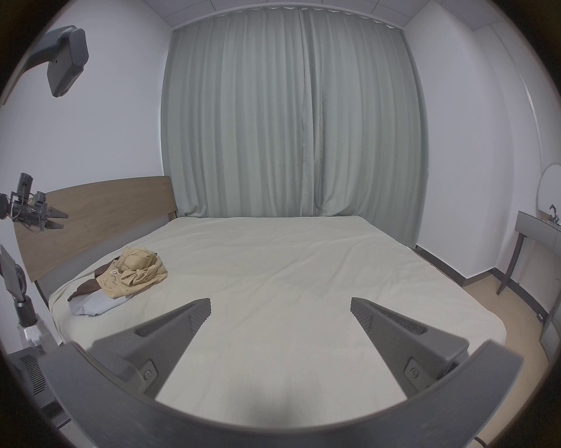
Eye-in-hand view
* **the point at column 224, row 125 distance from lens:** 1213mm
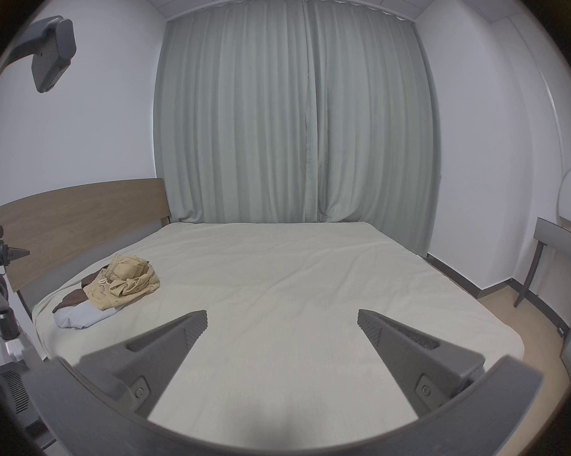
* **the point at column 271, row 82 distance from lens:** 1112mm
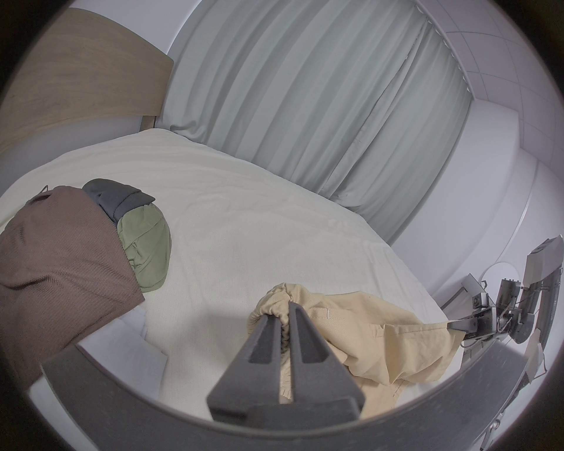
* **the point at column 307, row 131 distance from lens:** 988mm
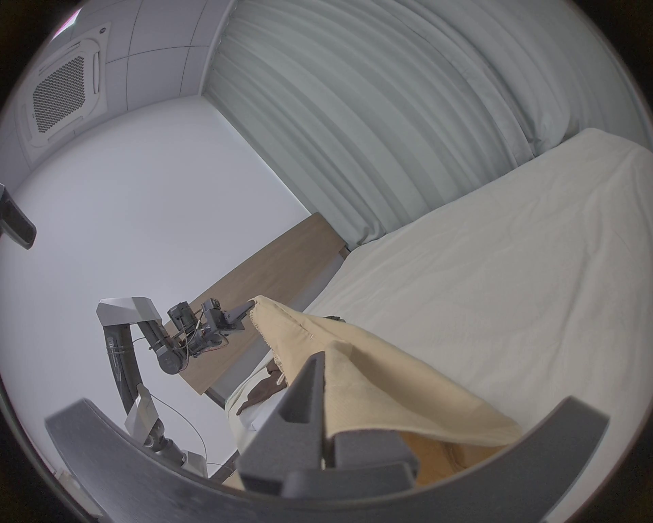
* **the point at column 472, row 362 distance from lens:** 225mm
